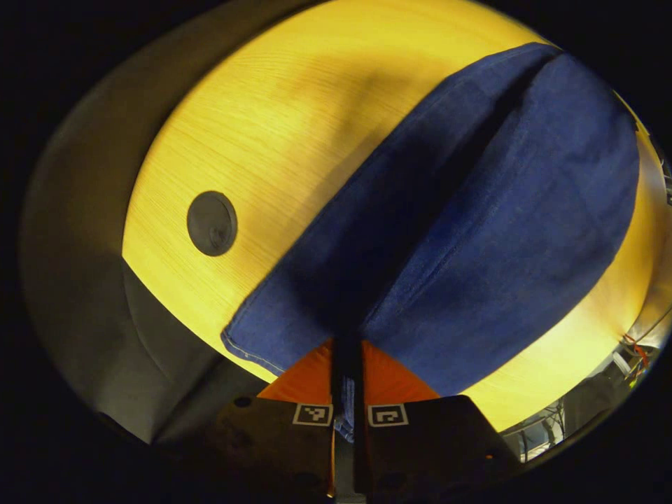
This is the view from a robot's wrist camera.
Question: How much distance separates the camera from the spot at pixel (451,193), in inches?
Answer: Roughly 4.9 in.

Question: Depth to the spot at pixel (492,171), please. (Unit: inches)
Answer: Depth: 4.3 in.

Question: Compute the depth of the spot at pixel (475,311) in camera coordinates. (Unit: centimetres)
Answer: That's 14.2 cm.

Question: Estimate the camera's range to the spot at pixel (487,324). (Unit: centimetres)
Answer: About 14.3 cm from the camera.

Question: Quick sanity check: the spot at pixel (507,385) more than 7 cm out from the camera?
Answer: yes

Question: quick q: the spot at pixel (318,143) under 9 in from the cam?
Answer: yes

